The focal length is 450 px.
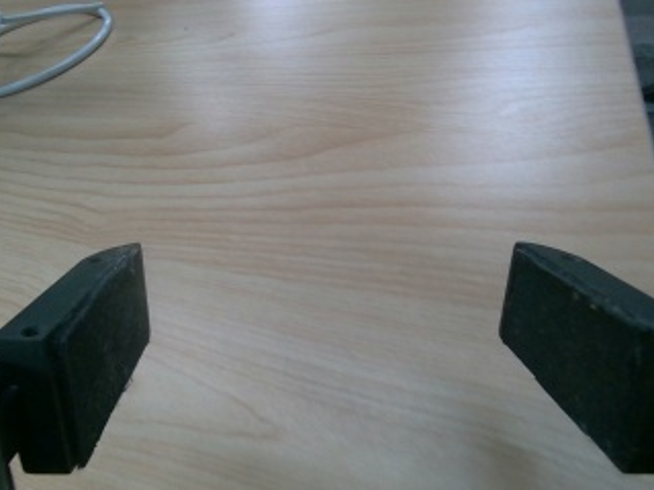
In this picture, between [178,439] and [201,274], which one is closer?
[178,439]

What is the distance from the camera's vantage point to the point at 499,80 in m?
0.214

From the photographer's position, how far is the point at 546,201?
16.4 cm

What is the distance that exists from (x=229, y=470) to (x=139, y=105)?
207 mm

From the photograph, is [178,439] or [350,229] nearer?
[178,439]

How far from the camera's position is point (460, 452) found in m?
0.115

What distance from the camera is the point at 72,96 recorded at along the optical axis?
263mm

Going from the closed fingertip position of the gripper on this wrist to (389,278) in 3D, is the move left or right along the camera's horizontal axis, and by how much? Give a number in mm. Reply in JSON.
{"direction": "right", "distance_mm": 21}

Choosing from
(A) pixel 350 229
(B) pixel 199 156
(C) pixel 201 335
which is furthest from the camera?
(B) pixel 199 156

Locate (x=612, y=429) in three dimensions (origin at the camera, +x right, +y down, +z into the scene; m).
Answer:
(0.044, 0.029, 0.073)

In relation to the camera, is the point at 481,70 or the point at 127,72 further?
the point at 127,72

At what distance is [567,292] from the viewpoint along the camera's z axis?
81mm

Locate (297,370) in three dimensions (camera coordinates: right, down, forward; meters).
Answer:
(-0.009, 0.038, 0.134)

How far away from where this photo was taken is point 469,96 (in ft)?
0.685

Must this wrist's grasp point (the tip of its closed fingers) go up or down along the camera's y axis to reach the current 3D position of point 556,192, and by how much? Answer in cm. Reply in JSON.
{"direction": "up", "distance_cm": 2.5}

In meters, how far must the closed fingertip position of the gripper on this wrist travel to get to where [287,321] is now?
0.039

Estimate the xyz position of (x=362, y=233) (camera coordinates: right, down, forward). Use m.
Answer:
(0.013, -0.004, 0.165)

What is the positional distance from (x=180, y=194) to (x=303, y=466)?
124 mm

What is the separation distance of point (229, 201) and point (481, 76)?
0.134m

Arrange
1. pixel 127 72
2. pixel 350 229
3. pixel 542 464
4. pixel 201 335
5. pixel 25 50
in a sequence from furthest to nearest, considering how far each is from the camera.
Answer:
pixel 25 50 → pixel 127 72 → pixel 350 229 → pixel 201 335 → pixel 542 464

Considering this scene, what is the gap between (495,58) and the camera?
0.226 m

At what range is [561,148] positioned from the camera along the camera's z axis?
7.09 inches

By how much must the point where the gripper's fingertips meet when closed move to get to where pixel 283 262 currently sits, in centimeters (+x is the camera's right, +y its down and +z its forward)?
(-1.5, 0.0, 4.8)

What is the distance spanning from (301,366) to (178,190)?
0.103 m

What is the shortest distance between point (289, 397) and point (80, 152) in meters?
0.178

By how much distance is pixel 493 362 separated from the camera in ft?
0.423
